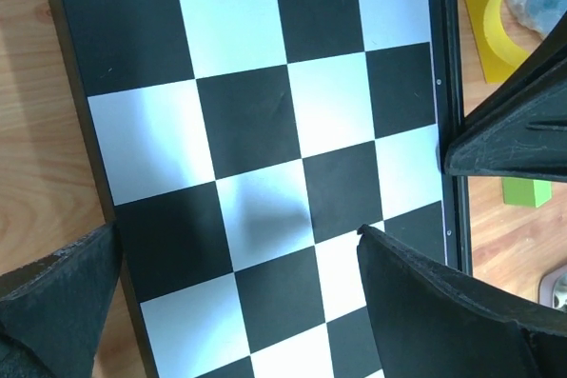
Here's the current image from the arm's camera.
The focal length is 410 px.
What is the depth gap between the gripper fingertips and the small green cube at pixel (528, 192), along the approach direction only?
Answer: Roughly 115 mm ahead of the tips.
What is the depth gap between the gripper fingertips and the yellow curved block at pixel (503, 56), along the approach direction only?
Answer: Roughly 176 mm ahead of the tips.
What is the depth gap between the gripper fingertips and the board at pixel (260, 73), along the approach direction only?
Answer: Roughly 44 mm ahead of the tips.
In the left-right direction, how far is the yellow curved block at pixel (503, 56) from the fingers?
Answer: From here, 188 mm to the right.
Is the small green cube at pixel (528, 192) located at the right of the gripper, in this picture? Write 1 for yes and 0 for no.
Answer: 1
